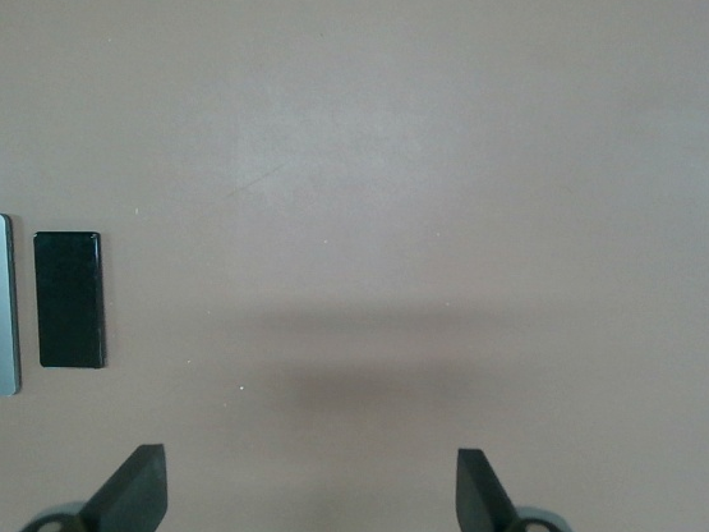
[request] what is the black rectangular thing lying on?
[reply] it's lying on a plain, light-coloured flat surface.
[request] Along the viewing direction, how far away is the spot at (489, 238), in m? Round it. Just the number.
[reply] 0.56
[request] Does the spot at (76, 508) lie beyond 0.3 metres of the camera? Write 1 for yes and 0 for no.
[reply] 1
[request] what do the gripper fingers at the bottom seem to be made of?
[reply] dark plastic, by the look of it
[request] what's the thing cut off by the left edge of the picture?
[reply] a flat, phone-like slab with a dark edge
